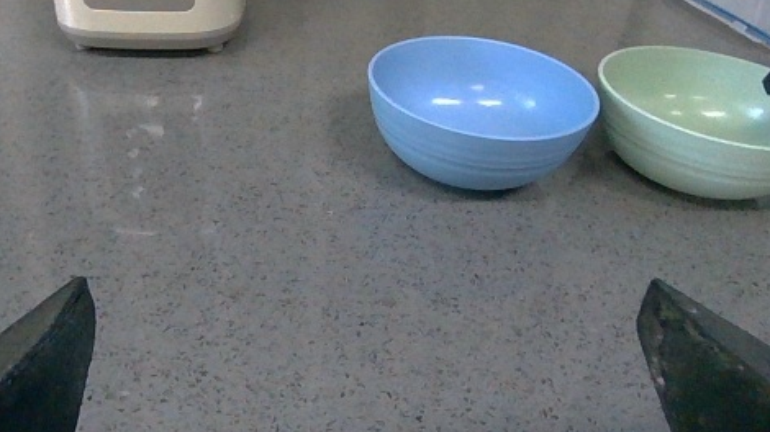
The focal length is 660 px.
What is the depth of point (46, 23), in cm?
58.7
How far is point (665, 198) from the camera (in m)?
0.389
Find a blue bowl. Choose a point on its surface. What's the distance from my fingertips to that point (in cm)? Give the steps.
Where the fingertips would meet: pixel (356, 302), depth: about 10.2 cm
Blue bowl: pixel (480, 113), depth: about 43.7 cm
Forward = object depth - fingertip depth = 43.7 - 10.2 = 33.5 cm
Right of the fingertips: about 11.3 cm
Down from the fingertips: about -5.6 cm
Total distance = sqrt(forward^2 + right^2 + down^2) = sqrt(33.5^2 + 11.3^2 + (-5.6)^2) = 35.8 cm
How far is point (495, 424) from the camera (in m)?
0.252
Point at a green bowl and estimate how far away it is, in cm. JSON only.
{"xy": [698, 110], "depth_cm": 44.7}
